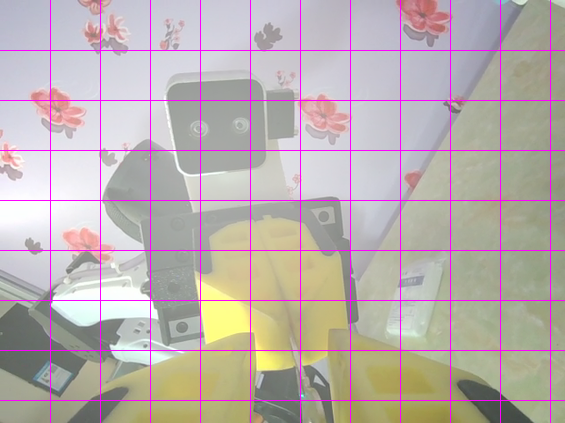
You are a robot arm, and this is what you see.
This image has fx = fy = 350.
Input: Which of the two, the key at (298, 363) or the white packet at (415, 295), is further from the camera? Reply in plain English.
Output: It's the white packet.
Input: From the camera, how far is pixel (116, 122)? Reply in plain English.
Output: The camera is 0.719 m from pixel (116, 122).
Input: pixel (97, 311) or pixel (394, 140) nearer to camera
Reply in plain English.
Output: That's pixel (97, 311).
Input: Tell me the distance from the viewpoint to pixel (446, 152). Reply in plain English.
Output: Its depth is about 0.615 m.
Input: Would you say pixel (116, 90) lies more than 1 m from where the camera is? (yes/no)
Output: no
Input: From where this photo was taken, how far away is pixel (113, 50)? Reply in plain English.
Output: The depth is 0.696 m.
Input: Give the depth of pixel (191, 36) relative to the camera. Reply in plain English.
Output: It's about 0.692 m away.
